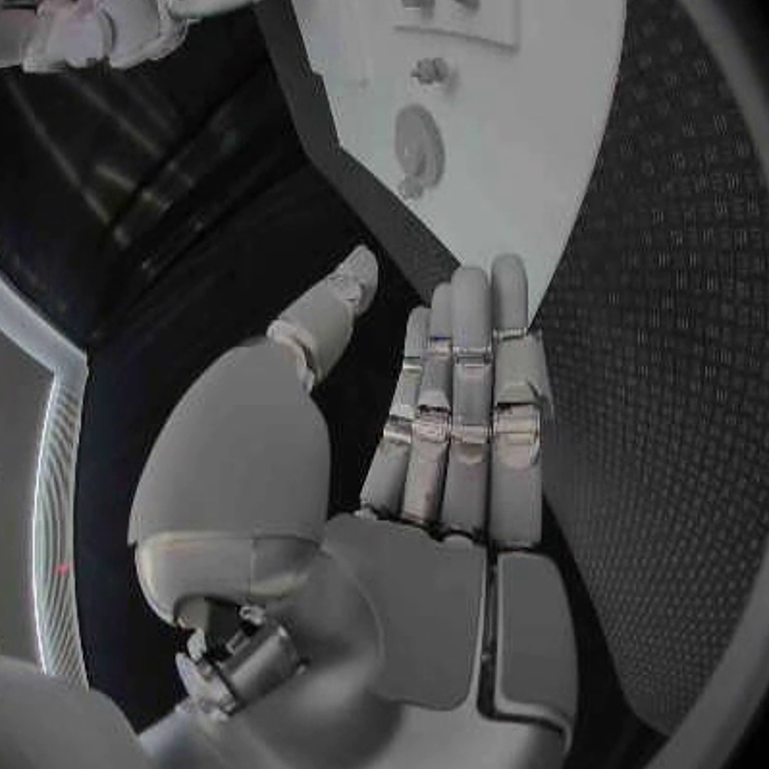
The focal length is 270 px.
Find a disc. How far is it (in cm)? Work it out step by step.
Location: (419, 147)
Edges: (420, 106), (420, 185)
Apparent size = 185 − 106 = 79 px
Physical size ≈ 5.2 cm
Depth = focal length × physical size ÷ apparent size = 270 × 5.2 ÷ 79 = 17.8 cm
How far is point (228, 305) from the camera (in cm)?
108.1
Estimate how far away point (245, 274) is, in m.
1.126
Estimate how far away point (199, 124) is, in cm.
105.5
